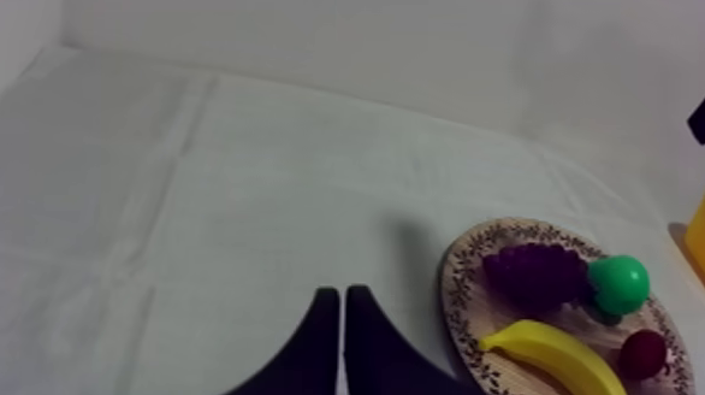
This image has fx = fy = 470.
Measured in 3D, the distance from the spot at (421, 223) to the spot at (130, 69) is 17 inches.
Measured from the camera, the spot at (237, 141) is 20 inches away.
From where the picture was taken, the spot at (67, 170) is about 15 inches away.
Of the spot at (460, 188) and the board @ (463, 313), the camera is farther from the spot at (460, 188).
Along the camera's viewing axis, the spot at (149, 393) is 10 inches out.
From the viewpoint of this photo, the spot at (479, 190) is 22 inches away.
